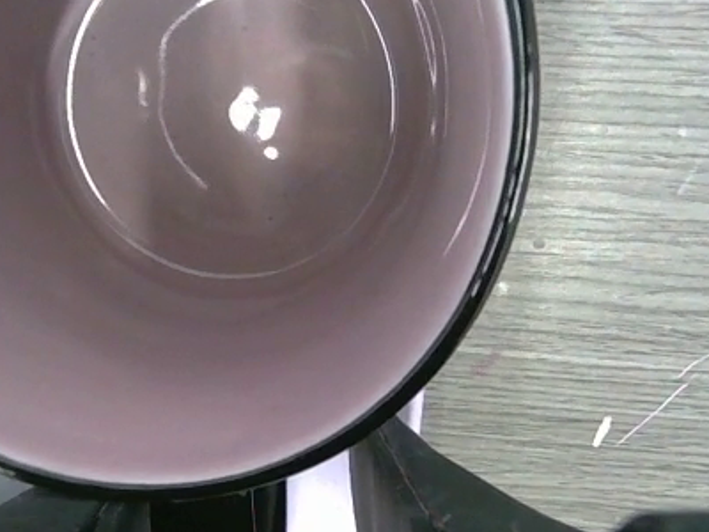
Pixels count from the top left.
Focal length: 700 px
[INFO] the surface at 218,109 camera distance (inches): 6
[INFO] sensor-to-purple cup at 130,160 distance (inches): 6
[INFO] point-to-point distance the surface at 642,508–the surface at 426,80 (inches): 5
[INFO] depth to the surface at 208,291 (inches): 5
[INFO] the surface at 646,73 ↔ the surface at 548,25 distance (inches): 1
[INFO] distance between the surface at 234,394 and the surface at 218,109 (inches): 3
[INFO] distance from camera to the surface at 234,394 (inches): 4
